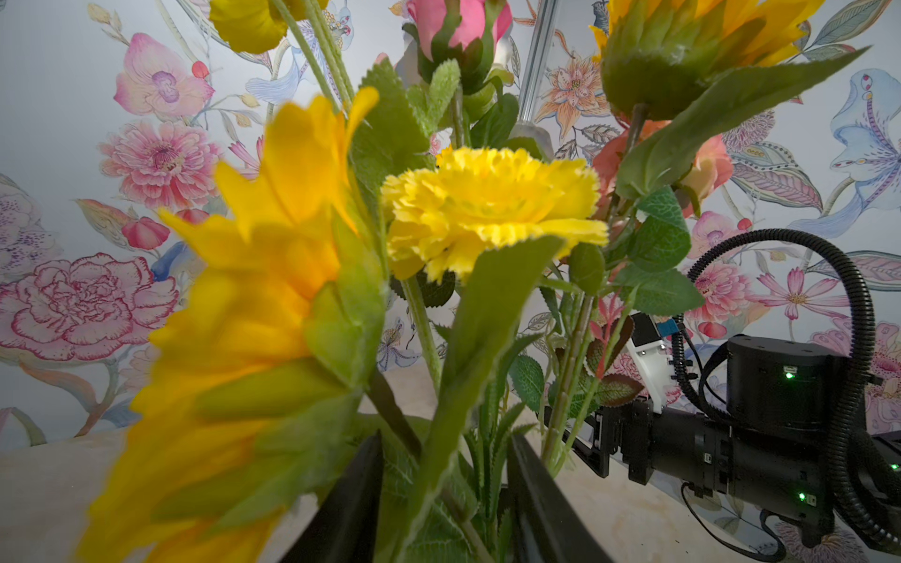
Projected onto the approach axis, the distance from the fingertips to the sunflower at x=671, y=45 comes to 10.5 cm.
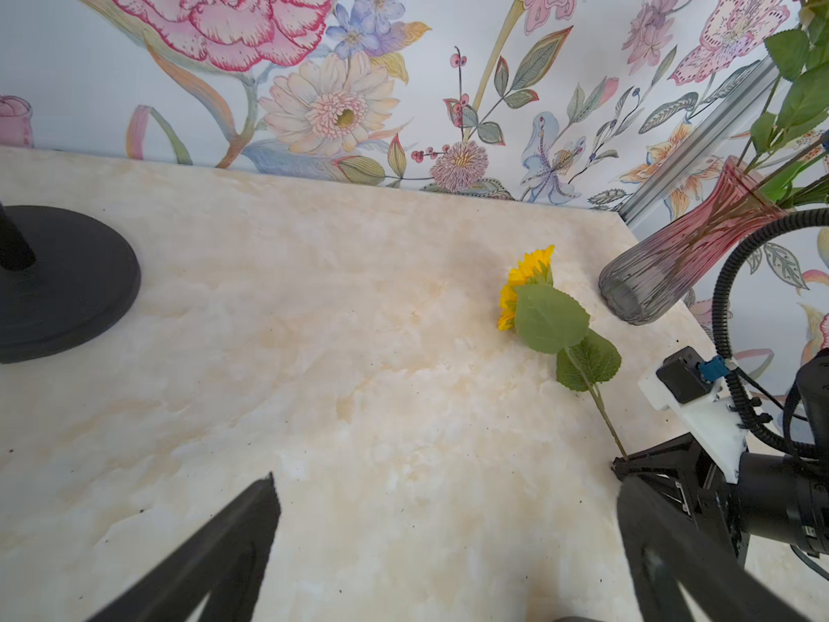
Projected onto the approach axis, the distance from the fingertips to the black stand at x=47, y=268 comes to 15.3 cm.
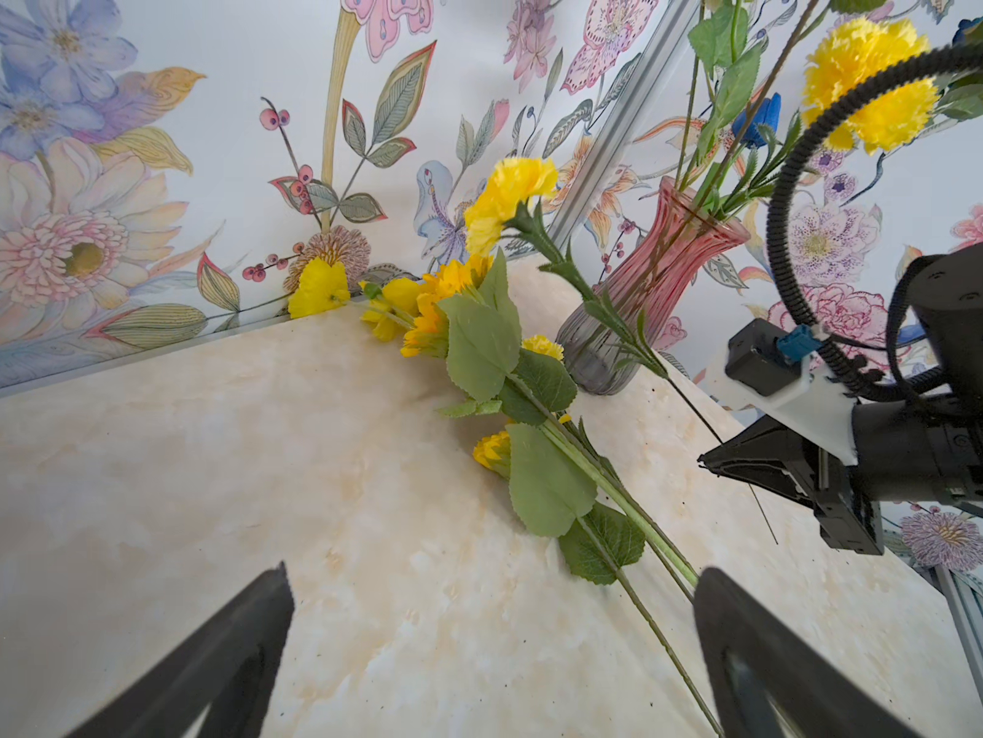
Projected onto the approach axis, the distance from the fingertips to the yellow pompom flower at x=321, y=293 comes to 30.6 cm.
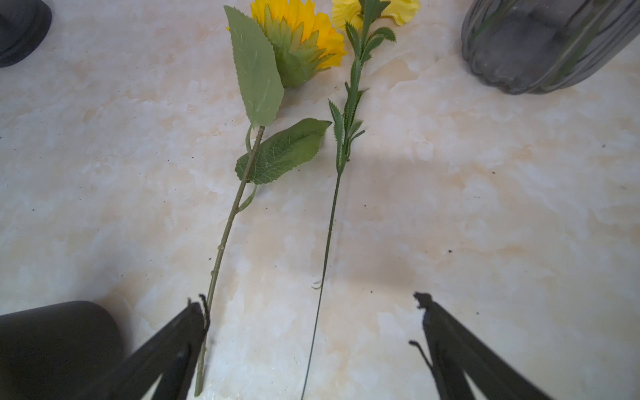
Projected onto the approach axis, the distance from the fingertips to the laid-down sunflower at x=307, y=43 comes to 14.5 cm.
